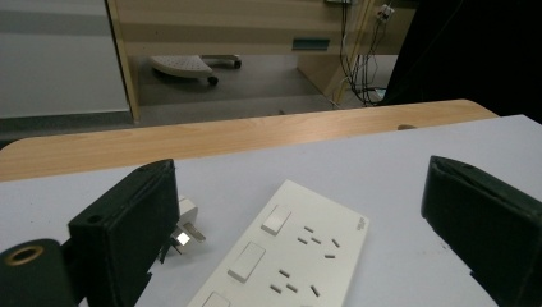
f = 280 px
farther of the spot at pixel (339, 15) and the spot at pixel (465, 292): the spot at pixel (339, 15)
the spot at pixel (146, 209) distance from the spot at pixel (299, 33): 1.45 m
distant one of the spot at pixel (220, 95), the spot at pixel (95, 111): the spot at pixel (220, 95)
the spot at pixel (95, 111) ↔ the spot at pixel (339, 15) distance: 1.25 m
the spot at pixel (299, 33) vs the spot at pixel (189, 59) nearer: the spot at pixel (299, 33)
the spot at pixel (146, 209) depth value: 0.07 m
